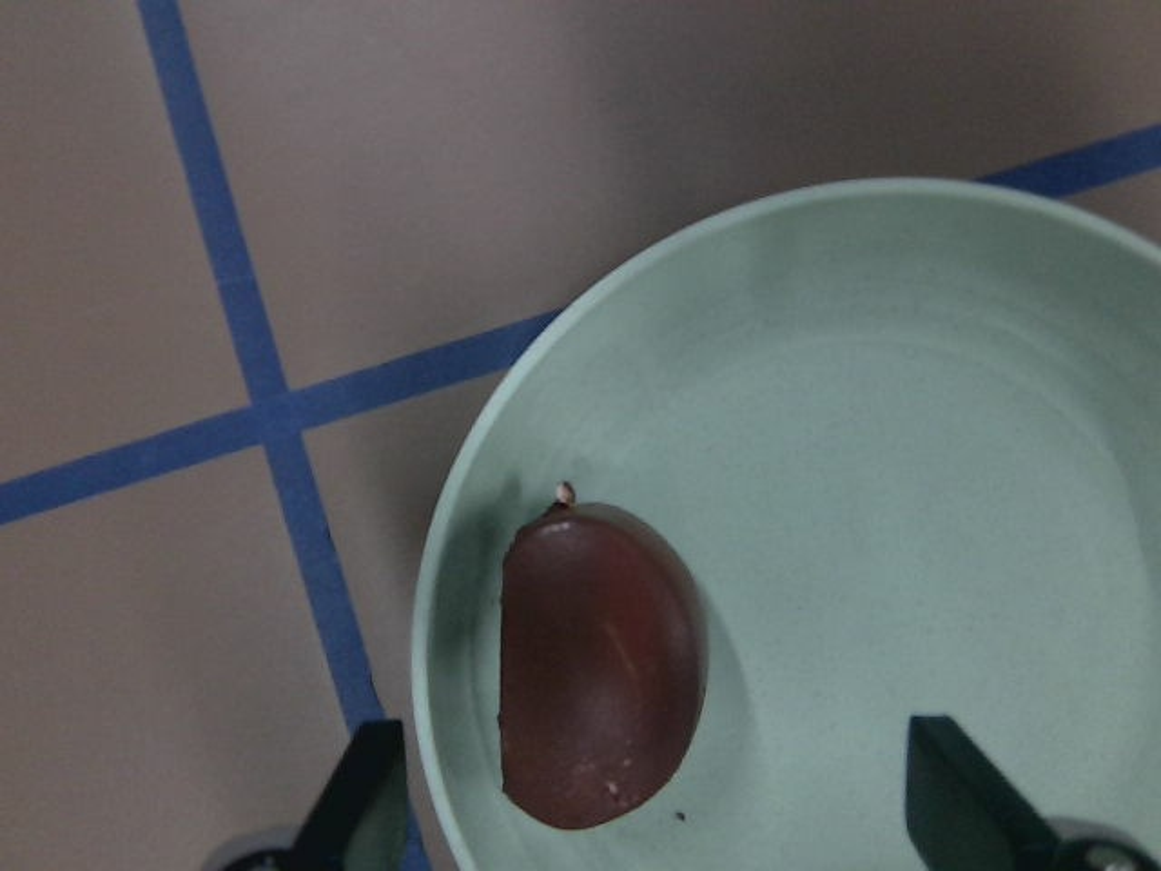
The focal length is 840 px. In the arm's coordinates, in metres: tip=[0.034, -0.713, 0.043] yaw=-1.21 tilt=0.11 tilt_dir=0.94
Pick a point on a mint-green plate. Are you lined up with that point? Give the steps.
Mint-green plate: at (873, 394)
Where the gripper would land: (650, 739)
Offset right in the picture: about 0.052 m
Offset up in the picture: about 0.067 m
Picture right, in the arm's axes = (cos(yaw), sin(yaw)) = (cos(-1.21), sin(-1.21)) = (0.353, -0.936)
Picture up, in the arm's axes = (-sin(yaw), cos(yaw)) = (0.936, 0.353)
Move = offset right * picture right + offset up * picture up = 0.052 * (0.353, -0.936) + 0.067 * (0.936, 0.353) = (0.081, -0.025) m
Goal = tip + move = (0.034, -0.713) + (0.081, -0.025) = (0.115, -0.738) m
Length of the move = sqrt(0.081^2 + (-0.025)^2) = 0.085 m
Lined up (within 0.02 m)? 0.085 >= 0.02, so no
